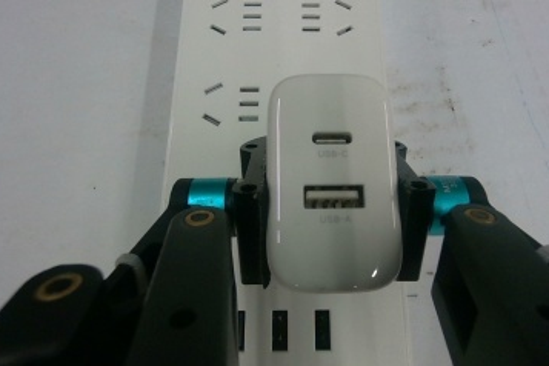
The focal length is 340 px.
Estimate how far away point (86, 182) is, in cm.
15.2
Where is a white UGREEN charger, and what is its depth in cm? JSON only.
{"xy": [332, 226], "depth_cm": 8.6}
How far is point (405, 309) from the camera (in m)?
0.112
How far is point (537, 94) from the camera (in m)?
0.170
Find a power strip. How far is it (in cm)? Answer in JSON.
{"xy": [254, 42], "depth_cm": 13.9}
